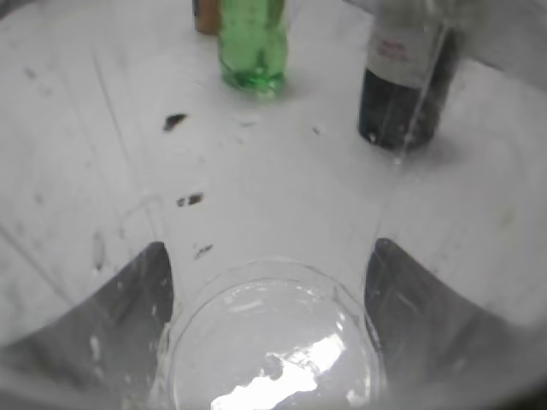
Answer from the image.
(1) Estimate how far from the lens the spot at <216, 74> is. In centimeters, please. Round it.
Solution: About 37 cm
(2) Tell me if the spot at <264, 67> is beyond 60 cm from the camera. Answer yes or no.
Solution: No
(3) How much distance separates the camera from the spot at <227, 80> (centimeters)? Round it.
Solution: About 36 cm
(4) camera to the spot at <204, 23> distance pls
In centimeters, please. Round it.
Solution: About 43 cm
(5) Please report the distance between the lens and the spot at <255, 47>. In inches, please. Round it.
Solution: About 14 in
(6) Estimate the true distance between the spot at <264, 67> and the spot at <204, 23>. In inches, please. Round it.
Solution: About 5 in
